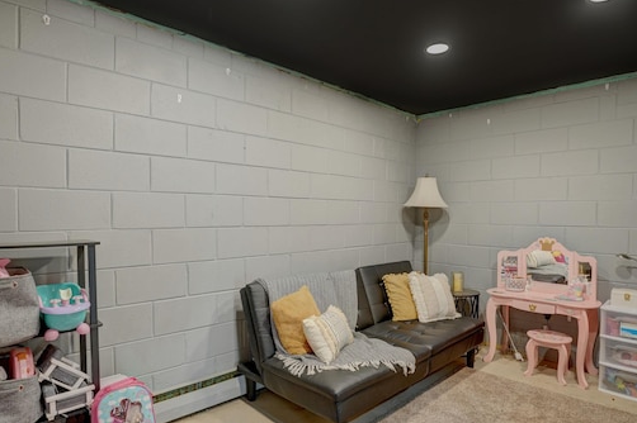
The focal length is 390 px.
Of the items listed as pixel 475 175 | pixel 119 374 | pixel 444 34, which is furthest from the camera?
pixel 475 175

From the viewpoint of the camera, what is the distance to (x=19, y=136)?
1.79 metres

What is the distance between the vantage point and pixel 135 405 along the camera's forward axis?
1636mm

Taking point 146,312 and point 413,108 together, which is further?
point 413,108

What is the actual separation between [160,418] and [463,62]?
3169 millimetres

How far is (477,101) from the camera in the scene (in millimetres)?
3921

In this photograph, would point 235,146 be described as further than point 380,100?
No

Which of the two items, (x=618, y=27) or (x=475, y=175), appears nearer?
(x=618, y=27)

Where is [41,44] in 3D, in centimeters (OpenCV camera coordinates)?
(-138, -83, 186)

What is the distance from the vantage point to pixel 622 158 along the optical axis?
326 centimetres

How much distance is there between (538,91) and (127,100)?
3.39 m

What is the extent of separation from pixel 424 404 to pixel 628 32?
265 centimetres

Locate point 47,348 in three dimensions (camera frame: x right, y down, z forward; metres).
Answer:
(-1.28, 0.65, 1.72)

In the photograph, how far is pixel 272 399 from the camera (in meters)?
2.65

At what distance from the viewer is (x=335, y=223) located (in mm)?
3454

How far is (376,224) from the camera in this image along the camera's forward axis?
3893 mm

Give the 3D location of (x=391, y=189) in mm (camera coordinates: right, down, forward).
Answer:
(747, -226, 4096)

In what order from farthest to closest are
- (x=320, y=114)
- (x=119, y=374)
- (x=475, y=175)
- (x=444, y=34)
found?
1. (x=475, y=175)
2. (x=320, y=114)
3. (x=444, y=34)
4. (x=119, y=374)

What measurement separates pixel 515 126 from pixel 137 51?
129 inches

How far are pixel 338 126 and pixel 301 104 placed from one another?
47cm

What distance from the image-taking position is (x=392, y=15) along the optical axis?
7.39ft

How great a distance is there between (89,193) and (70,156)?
208mm

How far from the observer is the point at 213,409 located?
8.10 ft
